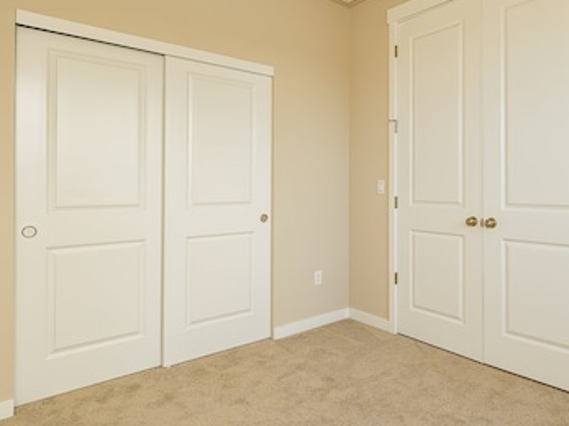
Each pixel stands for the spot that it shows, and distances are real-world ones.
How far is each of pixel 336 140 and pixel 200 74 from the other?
1.30 meters

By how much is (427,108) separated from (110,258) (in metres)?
2.40

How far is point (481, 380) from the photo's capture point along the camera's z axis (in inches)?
99.7

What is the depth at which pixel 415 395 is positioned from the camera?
8.02ft

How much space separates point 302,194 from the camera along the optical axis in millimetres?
3662

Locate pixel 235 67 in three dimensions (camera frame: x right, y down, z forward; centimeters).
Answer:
(-34, -111, 326)

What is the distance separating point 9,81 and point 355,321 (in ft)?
9.81

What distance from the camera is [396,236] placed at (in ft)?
11.2

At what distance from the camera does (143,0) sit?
2914mm

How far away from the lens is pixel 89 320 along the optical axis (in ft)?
9.65

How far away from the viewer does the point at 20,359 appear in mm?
2752

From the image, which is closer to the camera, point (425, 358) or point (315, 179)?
point (425, 358)

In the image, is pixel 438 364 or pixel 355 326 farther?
pixel 355 326

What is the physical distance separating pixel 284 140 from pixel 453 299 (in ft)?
6.02

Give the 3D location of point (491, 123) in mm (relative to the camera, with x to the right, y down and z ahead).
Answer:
(1390, -598, 2566)

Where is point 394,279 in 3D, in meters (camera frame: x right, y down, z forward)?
(0.93, 0.55, 3.45)

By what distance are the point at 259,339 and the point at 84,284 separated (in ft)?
4.29

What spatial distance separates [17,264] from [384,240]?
2430 millimetres

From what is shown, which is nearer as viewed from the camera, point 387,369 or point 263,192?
point 387,369

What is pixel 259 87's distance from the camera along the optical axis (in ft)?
11.1

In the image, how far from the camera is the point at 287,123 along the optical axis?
3.54 meters
